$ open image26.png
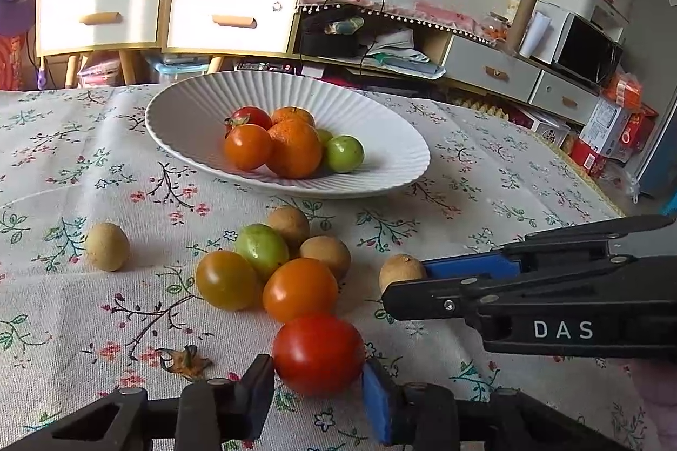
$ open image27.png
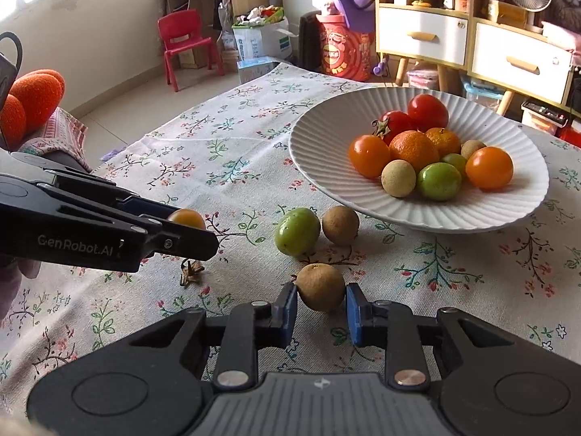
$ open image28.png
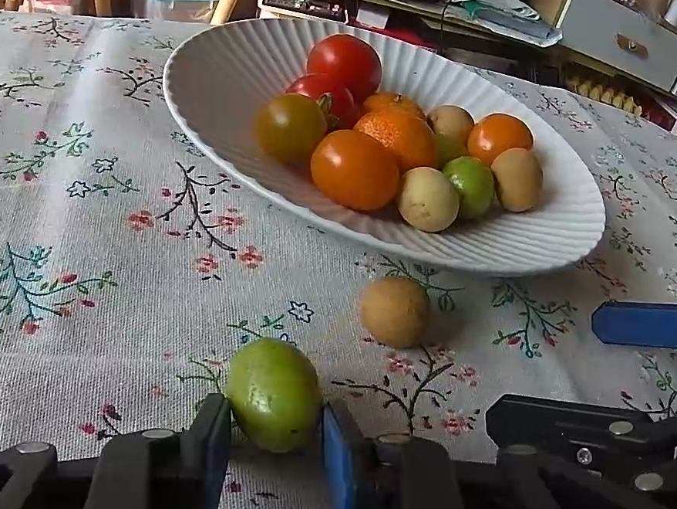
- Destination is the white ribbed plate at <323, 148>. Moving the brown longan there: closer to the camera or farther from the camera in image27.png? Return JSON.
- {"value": "farther"}
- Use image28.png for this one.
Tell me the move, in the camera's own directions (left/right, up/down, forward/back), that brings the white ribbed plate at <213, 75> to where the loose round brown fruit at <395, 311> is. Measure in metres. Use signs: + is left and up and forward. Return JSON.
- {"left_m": -0.068, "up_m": -0.104, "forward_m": -0.061}
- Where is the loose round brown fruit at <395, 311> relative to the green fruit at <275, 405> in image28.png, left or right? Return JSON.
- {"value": "right"}
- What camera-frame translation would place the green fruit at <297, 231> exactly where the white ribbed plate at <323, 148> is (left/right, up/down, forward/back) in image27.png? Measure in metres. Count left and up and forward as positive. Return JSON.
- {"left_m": -0.017, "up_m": 0.063, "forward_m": 0.049}
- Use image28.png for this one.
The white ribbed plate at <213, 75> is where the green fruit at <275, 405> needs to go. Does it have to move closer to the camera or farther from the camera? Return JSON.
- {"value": "farther"}
